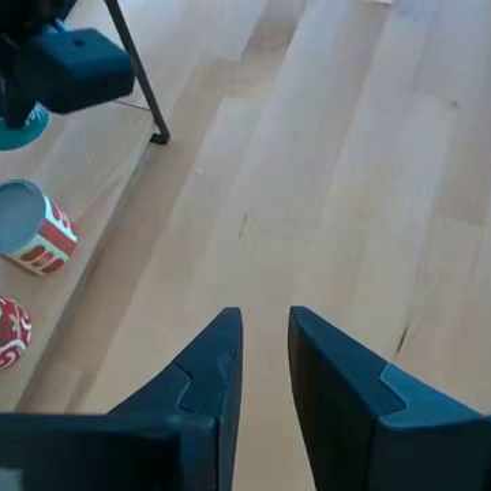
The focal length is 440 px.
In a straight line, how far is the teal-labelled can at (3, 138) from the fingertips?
About 325 mm
